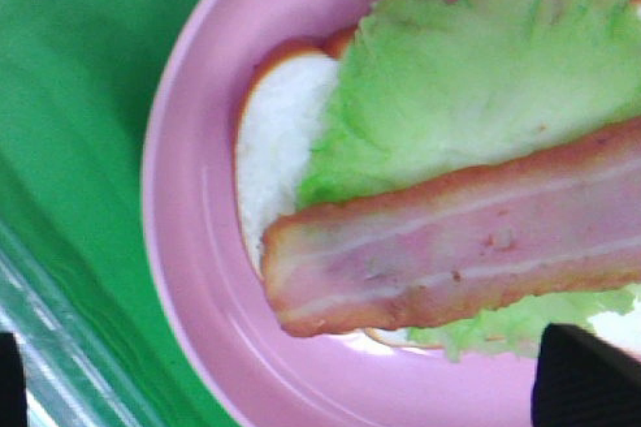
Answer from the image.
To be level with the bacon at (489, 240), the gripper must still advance 6.8 centimeters.
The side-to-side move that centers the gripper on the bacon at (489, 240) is 6.2 centimeters right.
